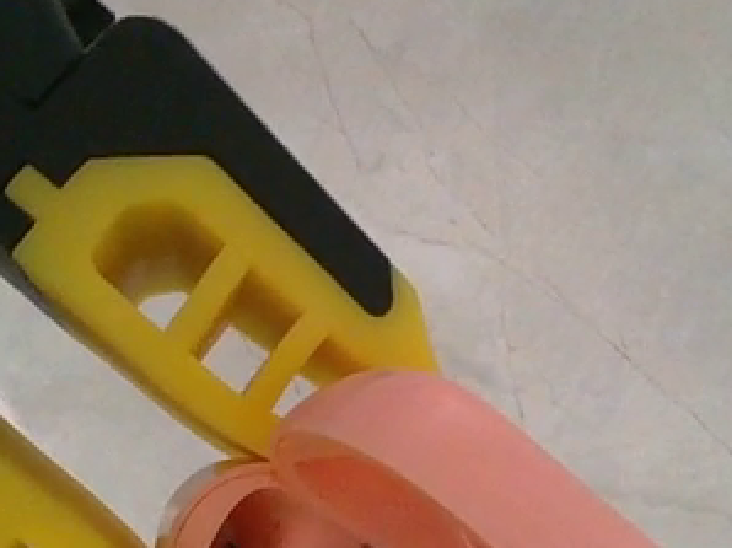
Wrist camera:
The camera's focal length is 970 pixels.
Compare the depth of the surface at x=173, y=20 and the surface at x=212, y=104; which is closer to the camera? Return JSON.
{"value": "surface at x=212, y=104"}

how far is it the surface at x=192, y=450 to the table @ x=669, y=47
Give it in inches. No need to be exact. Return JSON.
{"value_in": 9}

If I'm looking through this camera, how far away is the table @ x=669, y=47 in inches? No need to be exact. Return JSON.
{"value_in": 14}

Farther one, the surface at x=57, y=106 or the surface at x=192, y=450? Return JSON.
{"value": "surface at x=192, y=450"}

